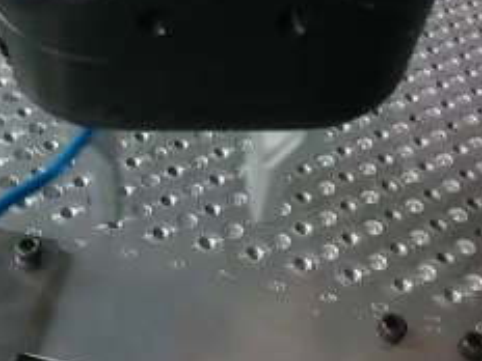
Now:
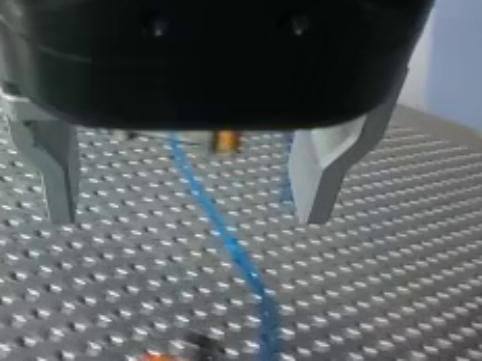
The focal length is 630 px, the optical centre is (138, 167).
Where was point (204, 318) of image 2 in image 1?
out of view
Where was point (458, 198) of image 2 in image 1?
out of view
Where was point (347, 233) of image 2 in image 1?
out of view
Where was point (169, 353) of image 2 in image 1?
out of view
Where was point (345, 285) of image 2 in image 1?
out of view
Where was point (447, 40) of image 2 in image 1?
out of view
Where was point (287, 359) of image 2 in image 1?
out of view
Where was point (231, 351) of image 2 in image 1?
out of view
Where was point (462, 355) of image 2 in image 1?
out of view
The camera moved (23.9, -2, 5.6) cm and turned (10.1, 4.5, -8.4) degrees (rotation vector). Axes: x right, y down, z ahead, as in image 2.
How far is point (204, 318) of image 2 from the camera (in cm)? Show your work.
Same point in image 1: out of view, so can't triangulate
Estimated depth ≈ 35.6 cm
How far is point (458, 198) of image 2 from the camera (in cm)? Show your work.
Same point in image 1: out of view, so can't triangulate
Estimated depth ≈ 56.9 cm
